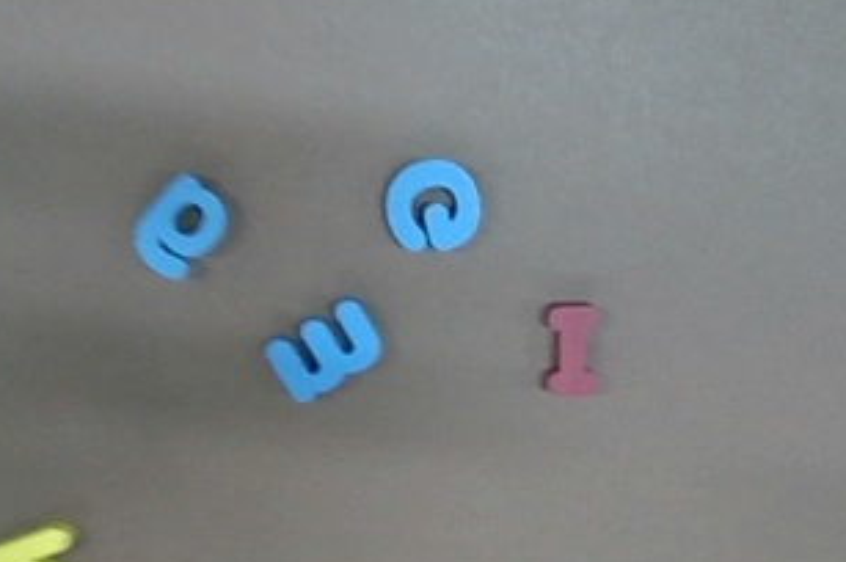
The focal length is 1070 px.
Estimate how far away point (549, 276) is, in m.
0.370
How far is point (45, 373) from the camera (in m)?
0.372
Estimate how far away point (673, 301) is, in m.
0.372
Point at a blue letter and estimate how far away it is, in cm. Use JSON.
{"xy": [425, 227], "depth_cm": 36.4}
